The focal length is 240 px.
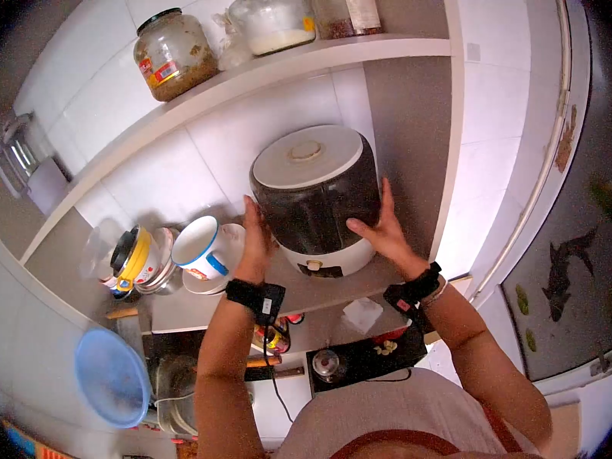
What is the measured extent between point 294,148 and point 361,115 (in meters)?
0.191

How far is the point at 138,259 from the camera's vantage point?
1.480ft

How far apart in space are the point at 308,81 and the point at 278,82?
0.062 metres

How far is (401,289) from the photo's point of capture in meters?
0.368

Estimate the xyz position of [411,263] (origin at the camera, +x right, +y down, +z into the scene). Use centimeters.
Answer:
(17.0, 5.5, 35.0)

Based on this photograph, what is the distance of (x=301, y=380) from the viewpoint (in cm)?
65.8

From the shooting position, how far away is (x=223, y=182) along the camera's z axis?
56.3 centimetres

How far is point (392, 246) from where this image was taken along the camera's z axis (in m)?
0.356

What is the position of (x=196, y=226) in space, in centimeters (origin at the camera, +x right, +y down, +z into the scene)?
(-25.4, -0.7, 50.4)

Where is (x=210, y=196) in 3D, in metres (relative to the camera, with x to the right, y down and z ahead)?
(-0.252, -0.088, 0.582)

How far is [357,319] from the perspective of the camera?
0.677 m

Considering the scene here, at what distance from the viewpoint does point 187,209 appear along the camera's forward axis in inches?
23.57

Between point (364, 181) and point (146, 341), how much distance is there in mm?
730

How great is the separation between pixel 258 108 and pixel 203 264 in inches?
14.13

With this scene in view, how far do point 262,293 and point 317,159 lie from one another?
0.743 feet

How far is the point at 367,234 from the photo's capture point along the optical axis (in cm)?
35.7

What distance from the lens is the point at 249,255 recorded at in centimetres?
38.3
